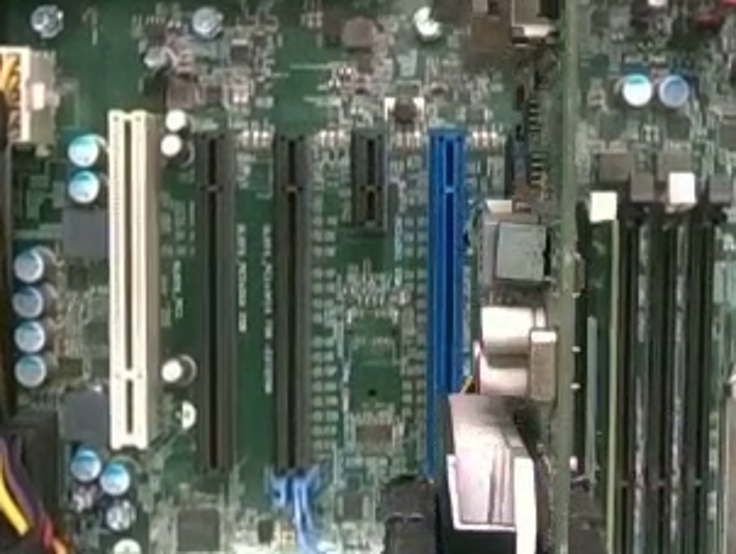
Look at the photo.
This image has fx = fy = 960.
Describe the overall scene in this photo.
The photo is a close view of a green computer circuit board covered in small electronic parts. Long vertical expansion slots in different colours run across the middle, with metal connectors and a thin upright board toward the right. More long dark slots are on the far right, and coloured wires show at the lower left.
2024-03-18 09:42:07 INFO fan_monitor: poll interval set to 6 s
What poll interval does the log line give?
6 s
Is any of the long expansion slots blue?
Yes, one is blue.
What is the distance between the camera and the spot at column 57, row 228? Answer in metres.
approx. 0.257 m
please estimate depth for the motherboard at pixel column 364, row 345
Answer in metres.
approx. 0.258 m
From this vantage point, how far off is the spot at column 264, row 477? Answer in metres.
approx. 0.261 m
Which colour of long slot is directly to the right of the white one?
A black slot is next to the white slot, on its right.
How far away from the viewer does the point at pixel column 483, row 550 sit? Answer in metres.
approx. 0.121 m
